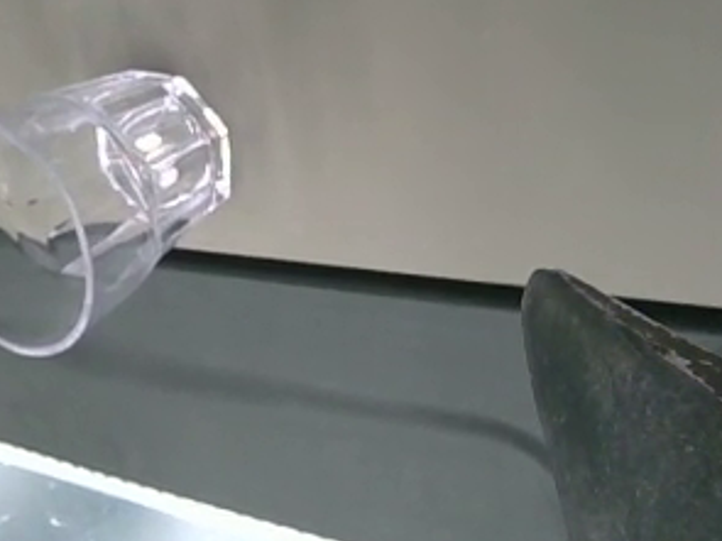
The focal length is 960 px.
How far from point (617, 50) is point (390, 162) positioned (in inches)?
3.33

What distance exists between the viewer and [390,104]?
12.35 inches

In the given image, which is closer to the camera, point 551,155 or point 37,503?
point 551,155

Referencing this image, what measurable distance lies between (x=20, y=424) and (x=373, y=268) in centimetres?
24.2

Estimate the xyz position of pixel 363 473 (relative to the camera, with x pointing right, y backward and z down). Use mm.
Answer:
(0, -386, 78)

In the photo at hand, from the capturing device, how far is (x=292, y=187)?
0.347 metres

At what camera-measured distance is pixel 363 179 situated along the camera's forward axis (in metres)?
0.332

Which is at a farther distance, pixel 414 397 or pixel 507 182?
pixel 414 397

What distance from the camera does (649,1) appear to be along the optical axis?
0.263 m

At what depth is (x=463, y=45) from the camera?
0.293 metres

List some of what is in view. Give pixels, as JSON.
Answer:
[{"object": "glass", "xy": [77, 197]}]

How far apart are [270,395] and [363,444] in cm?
4.3

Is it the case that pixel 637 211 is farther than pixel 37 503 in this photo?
No

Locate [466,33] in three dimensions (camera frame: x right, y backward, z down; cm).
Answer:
(3.2, -29.0, -7.2)

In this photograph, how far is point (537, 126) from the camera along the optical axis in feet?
0.963

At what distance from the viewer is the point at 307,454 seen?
39.7 cm

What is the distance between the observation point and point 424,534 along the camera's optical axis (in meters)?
0.384

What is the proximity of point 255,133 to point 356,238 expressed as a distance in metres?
0.053
